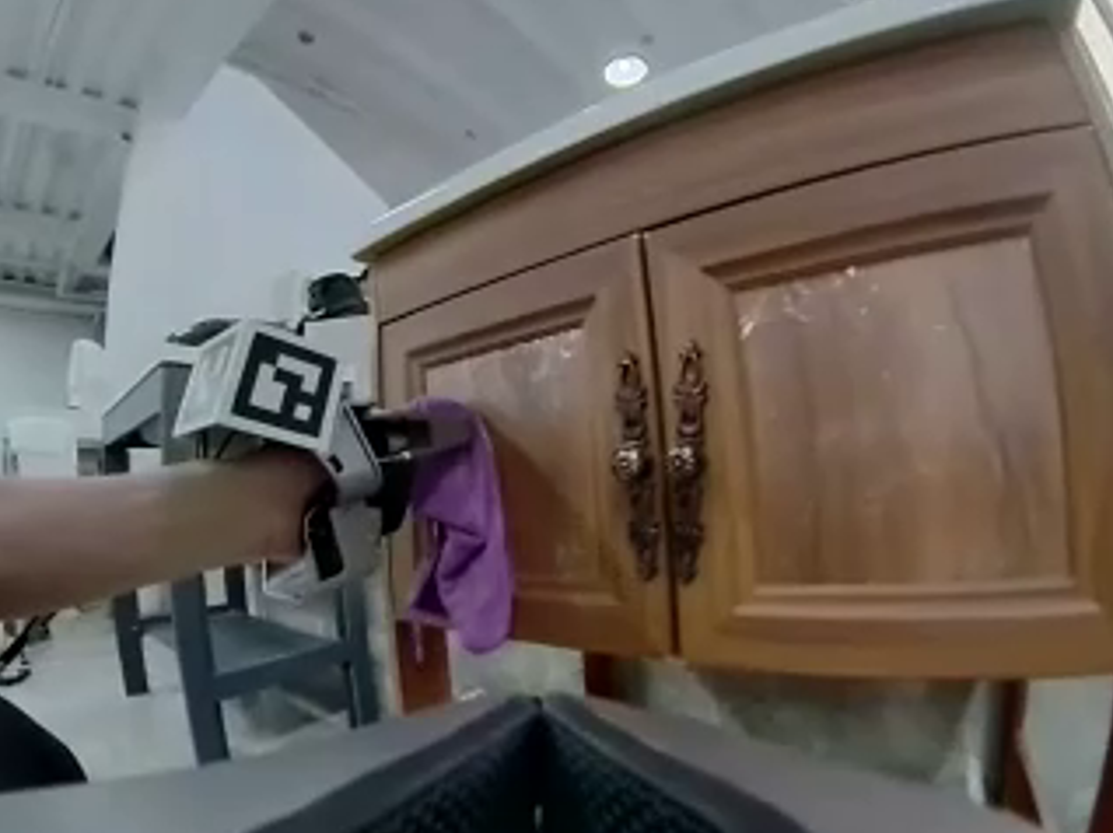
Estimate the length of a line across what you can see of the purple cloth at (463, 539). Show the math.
True size ~ 18.3 cm
Edges: (458, 638), (470, 410)
Apparent size = sqrt((470 - 458)**2 + (638 - 410)**2) = 228 px
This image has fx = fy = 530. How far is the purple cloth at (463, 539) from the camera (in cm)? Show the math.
Depth = focal length * true size / apparent size = 530 * 18.3 / 228 = 42.5 cm
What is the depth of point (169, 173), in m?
2.43
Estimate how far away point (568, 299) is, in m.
0.37
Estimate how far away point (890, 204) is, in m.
0.25
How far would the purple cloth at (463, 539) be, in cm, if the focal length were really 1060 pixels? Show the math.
Depth = focal length * true size / apparent size = 1060 * 18.3 / 228 = 85.1 cm
